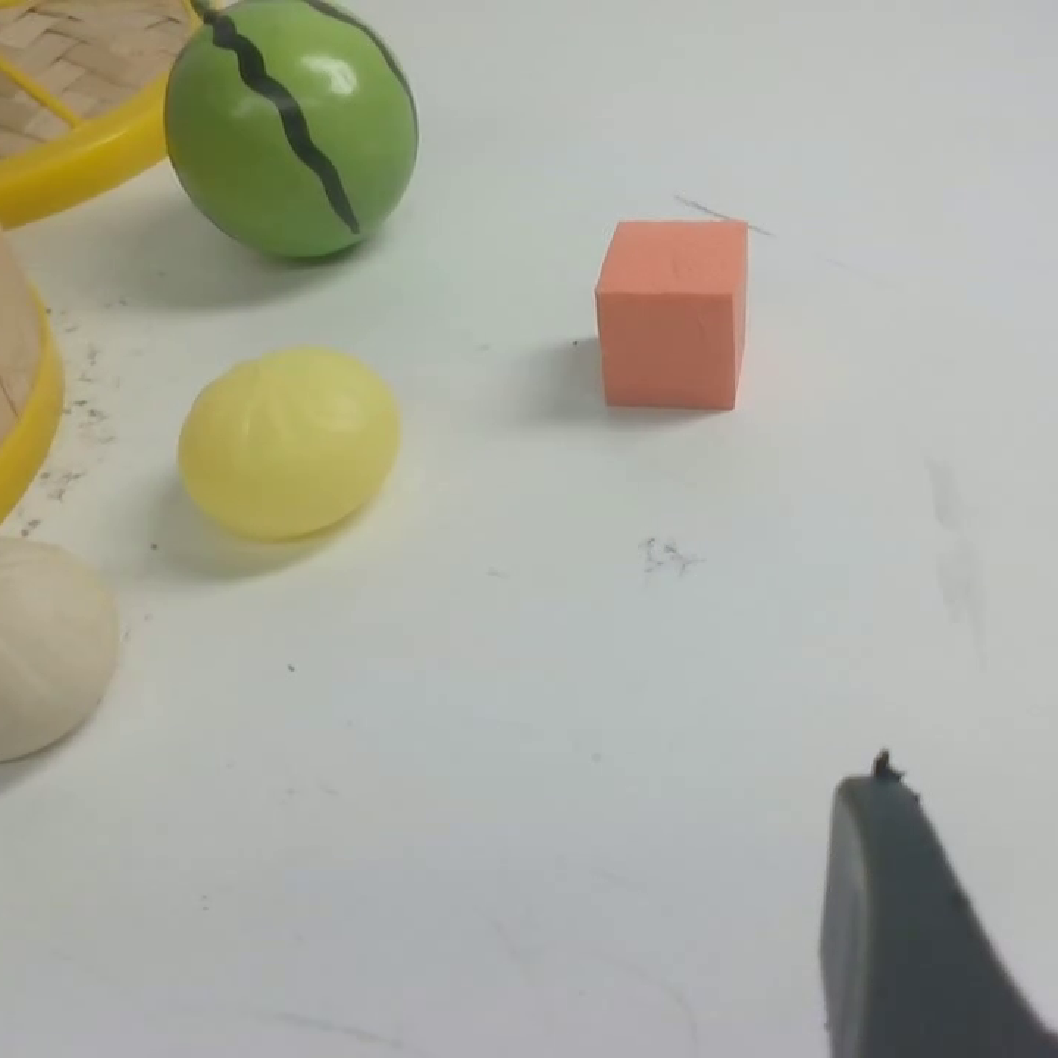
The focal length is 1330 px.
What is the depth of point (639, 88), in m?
0.473
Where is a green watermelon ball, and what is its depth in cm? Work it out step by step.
Location: (293, 134)
Edges: (166, 129), (416, 129)
Size in the image = 416 - 166 = 250 px
Actual size ≈ 7.1 cm
Distance = focal length · actual size / size in the image = 1330 · 7.1 / 250 = 37.8 cm
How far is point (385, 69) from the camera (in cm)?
38.3
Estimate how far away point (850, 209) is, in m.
0.394
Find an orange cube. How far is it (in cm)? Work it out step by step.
Location: (672, 284)
Edges: (668, 405), (672, 221)
Size in the image = √((672 - 668)² + (405 - 221)²) = 184 px
Actual size ≈ 4.5 cm
Distance = focal length · actual size / size in the image = 1330 · 4.5 / 184 = 32.5 cm
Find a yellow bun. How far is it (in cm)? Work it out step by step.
Location: (293, 423)
Edges: (183, 479), (396, 408)
Size in the image = √((396 - 183)² + (479 - 408)²) = 225 px
Actual size ≈ 5.3 cm
Distance = focal length · actual size / size in the image = 1330 · 5.3 / 225 = 31.3 cm
